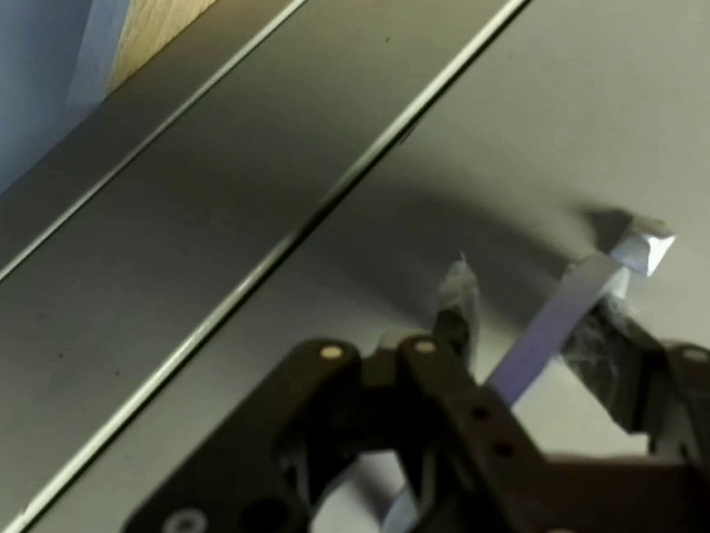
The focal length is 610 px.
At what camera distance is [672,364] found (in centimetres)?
11.5

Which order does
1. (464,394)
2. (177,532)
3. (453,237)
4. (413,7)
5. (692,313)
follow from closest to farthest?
1. (177,532)
2. (464,394)
3. (692,313)
4. (453,237)
5. (413,7)

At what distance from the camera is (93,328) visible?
0.221m

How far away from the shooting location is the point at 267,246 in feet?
0.717

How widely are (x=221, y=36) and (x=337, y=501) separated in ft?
0.770

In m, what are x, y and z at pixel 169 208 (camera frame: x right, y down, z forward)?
(-0.070, -0.022, 0.239)

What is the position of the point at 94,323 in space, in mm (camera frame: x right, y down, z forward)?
(-92, 20, 223)

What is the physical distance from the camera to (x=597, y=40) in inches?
8.83

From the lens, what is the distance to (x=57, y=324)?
0.743 ft

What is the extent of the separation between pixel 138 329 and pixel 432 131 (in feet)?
0.415

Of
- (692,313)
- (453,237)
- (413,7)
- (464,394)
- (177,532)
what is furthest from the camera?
(413,7)

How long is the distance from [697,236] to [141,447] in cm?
18.5

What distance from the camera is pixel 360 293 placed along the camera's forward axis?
202 mm

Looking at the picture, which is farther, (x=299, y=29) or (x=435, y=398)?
(x=299, y=29)

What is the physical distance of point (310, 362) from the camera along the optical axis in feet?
0.388

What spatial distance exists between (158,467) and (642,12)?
0.768 feet

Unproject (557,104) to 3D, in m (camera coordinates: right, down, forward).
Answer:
(0.074, -0.059, 0.216)

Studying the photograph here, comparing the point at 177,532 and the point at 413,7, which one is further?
the point at 413,7

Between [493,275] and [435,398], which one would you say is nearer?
[435,398]

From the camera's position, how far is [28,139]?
28.1cm

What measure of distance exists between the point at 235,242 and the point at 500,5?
5.63 inches

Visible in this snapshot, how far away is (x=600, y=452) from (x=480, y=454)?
3.57 inches

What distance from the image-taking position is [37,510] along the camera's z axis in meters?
0.197
